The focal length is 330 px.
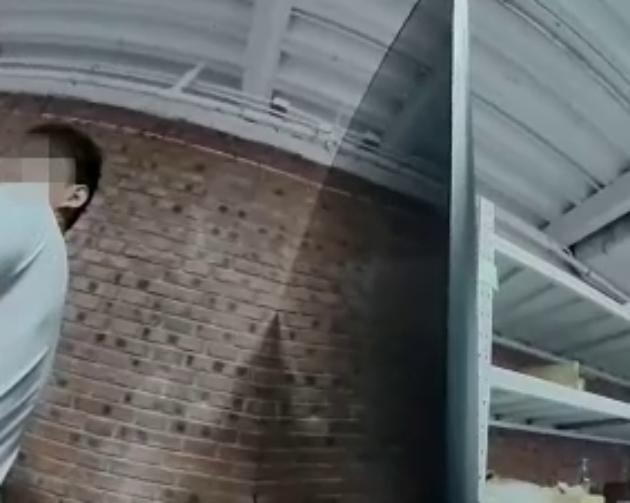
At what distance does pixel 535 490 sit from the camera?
72.5cm

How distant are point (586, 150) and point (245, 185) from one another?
1795mm

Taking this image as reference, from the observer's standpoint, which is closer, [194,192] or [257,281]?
[257,281]

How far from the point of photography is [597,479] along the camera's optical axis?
3.782 feet

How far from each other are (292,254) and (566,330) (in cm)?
128.5

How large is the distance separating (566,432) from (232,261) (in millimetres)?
1851

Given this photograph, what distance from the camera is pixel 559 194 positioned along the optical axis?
1850 millimetres

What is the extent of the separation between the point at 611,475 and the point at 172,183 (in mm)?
2905

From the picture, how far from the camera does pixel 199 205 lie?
159.3 centimetres

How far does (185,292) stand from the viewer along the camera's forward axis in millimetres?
1390

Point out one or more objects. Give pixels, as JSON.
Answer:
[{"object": "screen", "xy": [455, 314]}]

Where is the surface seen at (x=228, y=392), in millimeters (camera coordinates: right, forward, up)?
(-343, 1214, -494)

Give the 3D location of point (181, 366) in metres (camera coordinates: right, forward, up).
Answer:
(-0.511, 1.243, -0.390)

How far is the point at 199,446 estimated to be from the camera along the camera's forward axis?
1.10 m

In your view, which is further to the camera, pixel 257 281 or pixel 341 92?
pixel 341 92

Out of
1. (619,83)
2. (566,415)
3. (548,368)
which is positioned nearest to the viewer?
(566,415)

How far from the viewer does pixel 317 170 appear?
5.965 ft

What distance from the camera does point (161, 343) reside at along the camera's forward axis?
1275 millimetres
